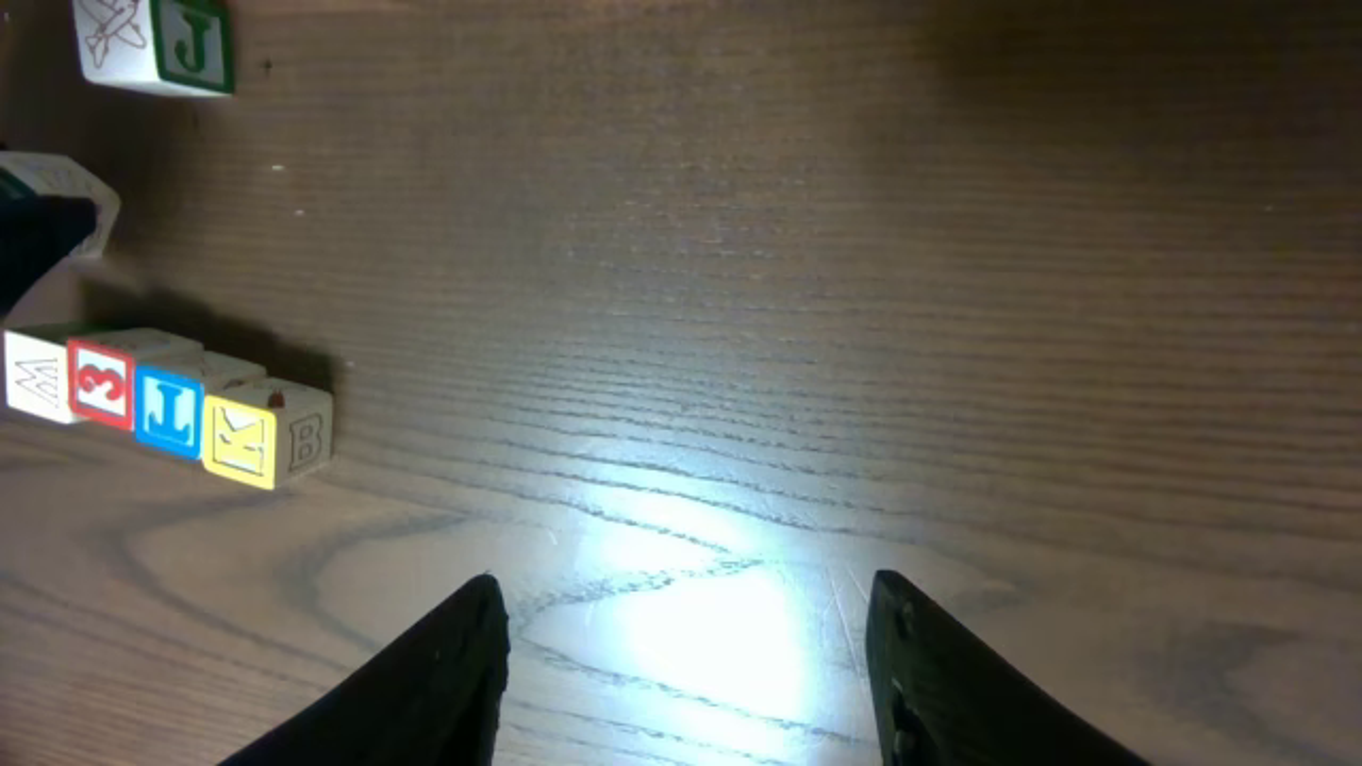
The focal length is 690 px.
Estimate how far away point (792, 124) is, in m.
0.210
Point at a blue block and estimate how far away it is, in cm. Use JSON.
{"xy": [167, 401], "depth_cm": 24.6}
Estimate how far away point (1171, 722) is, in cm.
22.2
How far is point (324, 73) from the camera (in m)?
0.239
